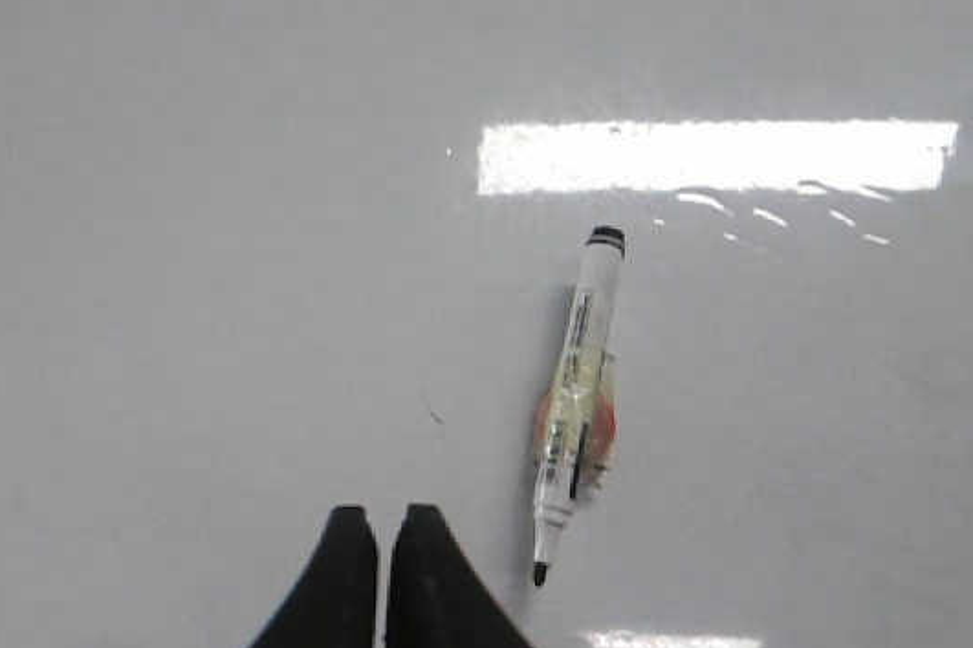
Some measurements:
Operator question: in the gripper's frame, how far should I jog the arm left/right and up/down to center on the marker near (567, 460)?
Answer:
right: 7 centimeters, then down: 9 centimeters
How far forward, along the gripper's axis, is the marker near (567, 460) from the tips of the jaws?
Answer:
19 centimeters
